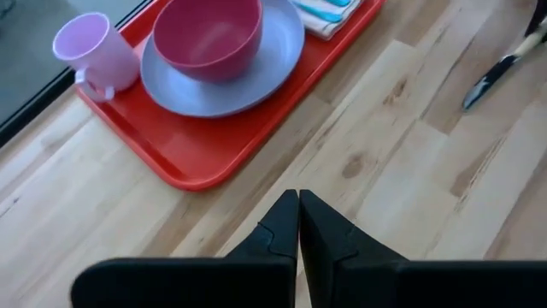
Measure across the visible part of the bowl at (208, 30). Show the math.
Physical span ≈ 14.3 cm
Opposite edges: (154, 41), (260, 41)
Apparent span = 260 - 154 = 106 px
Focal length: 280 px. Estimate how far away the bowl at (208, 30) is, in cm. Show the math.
Depth = focal length * physical span / apparent span = 280 * 14.3 / 106 = 37.8 cm
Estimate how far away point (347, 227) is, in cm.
7.3
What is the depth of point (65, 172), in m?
0.416
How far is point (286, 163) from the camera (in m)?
0.354
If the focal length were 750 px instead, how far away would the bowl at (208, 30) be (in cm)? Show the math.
Depth = focal length * physical span / apparent span = 750 * 14.3 / 106 = 101.2 cm
